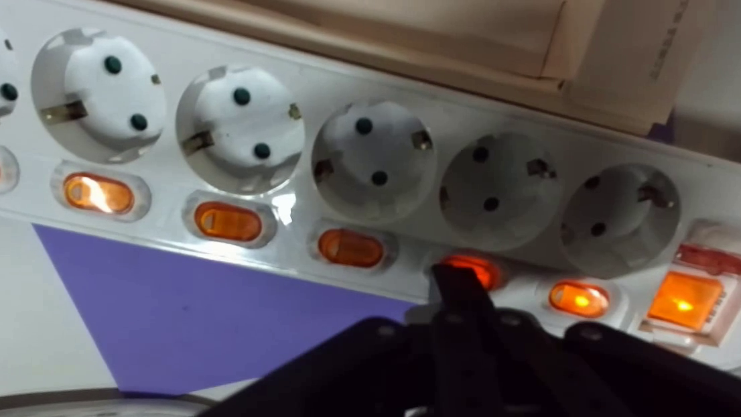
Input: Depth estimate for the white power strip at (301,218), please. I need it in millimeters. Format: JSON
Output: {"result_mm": 165}
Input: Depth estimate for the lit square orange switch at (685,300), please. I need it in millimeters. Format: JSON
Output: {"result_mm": 177}
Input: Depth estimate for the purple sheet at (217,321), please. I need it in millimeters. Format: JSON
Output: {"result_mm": 221}
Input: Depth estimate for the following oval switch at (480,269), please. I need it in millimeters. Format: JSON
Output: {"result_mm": 170}
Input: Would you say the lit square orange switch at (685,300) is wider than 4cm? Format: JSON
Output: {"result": false}
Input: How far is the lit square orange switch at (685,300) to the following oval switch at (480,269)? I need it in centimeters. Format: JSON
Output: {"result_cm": 7.7}
